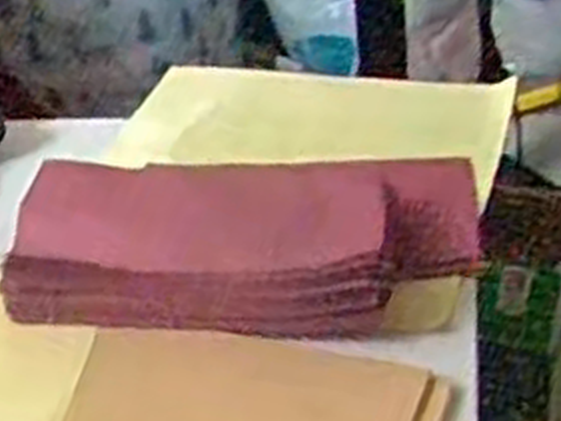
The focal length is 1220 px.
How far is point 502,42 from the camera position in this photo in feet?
5.418

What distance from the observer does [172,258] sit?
1.867ft

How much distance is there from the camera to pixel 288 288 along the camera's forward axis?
21.98 inches

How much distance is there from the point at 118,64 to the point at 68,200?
1.020m

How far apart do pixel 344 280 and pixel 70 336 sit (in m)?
0.135

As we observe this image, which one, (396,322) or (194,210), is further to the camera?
(194,210)

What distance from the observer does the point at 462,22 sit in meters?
1.618

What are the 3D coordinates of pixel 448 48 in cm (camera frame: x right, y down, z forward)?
(22.4, -21.6, 164.6)

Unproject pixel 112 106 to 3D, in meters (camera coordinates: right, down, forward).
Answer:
(-0.230, -0.142, 1.666)

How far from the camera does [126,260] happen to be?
0.570 m

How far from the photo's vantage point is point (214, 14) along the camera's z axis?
5.156 ft

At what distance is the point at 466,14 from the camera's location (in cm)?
161.8

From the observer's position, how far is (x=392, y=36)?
1.579m

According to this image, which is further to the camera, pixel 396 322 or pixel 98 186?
pixel 98 186

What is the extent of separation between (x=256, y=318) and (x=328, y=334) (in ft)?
0.112

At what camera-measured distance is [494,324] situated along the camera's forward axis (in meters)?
0.889

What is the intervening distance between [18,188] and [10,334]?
9.5 centimetres

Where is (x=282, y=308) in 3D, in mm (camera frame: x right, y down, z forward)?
(1, 45, 560)

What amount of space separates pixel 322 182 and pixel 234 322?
4.59 inches

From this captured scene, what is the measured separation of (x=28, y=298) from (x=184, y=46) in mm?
1080
